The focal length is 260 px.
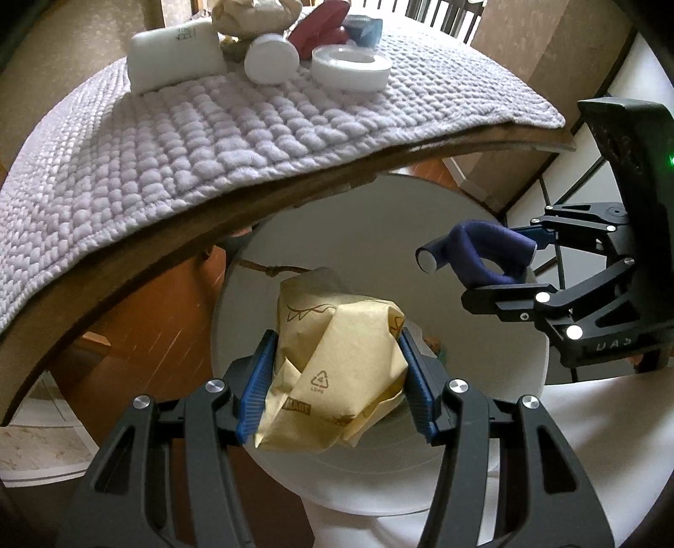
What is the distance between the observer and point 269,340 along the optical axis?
0.333 feet

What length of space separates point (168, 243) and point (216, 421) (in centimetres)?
6.3

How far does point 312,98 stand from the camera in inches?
4.37

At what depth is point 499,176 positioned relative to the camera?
1046 mm

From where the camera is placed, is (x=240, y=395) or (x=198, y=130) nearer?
(x=240, y=395)

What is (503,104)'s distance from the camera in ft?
0.45

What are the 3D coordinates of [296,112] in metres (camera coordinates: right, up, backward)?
(-0.018, 0.077, -0.105)

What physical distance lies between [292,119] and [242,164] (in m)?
0.04

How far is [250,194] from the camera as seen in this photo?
93 mm

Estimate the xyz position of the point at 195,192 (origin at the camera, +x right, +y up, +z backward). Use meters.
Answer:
(-0.052, 0.031, -0.084)

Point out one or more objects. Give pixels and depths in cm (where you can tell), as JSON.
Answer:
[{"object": "white round bin", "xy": [379, 210]}, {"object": "lilac quilted mat", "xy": [209, 138], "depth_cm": 9.5}, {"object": "white tape roll", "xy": [349, 72], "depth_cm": 11.2}, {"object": "red tube", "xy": [320, 29]}, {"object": "white pouch", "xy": [174, 54]}, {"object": "white bottle", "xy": [268, 63], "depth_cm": 10.7}]

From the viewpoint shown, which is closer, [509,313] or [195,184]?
[195,184]

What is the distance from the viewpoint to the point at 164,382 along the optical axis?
2.275 feet

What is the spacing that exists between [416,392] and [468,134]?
0.455ft

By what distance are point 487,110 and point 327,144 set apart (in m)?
0.12

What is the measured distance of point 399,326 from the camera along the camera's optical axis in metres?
0.10

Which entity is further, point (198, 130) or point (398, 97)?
point (398, 97)

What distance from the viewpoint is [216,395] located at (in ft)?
0.22
